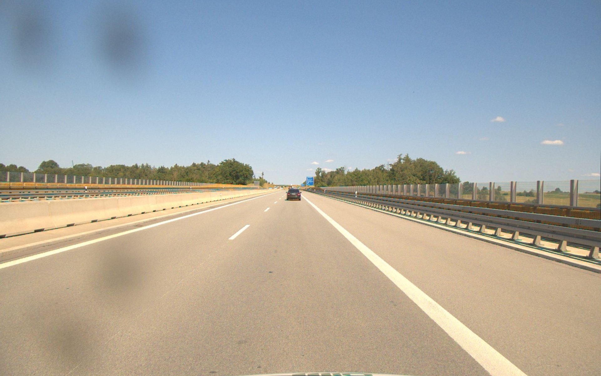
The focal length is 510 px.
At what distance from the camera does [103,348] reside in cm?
494

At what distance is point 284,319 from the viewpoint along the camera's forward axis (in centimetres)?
602

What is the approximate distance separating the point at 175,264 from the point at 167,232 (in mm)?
7729

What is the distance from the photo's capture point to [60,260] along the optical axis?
1071 centimetres

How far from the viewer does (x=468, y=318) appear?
606 cm

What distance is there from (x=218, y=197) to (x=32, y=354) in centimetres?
4537

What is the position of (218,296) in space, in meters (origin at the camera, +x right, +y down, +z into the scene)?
(-1.24, 1.52, 7.25)

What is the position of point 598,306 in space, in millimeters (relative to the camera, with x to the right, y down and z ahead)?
(3898, 1543, 6721)

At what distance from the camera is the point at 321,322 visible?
588 centimetres

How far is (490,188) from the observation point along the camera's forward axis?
20.4 meters

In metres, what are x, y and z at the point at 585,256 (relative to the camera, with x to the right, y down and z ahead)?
(6.14, 1.50, 11.06)

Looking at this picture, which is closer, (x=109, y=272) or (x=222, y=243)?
(x=109, y=272)

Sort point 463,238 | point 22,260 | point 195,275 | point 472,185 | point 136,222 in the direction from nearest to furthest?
point 195,275, point 22,260, point 463,238, point 136,222, point 472,185

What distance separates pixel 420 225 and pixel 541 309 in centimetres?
1411

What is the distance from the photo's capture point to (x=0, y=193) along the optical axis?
38137mm

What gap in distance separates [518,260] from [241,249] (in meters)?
6.42

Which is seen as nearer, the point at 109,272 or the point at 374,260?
the point at 109,272

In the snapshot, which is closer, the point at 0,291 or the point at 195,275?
the point at 0,291

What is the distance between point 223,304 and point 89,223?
13002 millimetres

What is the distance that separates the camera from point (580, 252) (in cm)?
1182

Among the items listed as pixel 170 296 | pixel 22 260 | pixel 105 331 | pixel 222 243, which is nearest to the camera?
pixel 105 331

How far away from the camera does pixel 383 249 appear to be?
1282 cm

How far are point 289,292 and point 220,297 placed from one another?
104cm
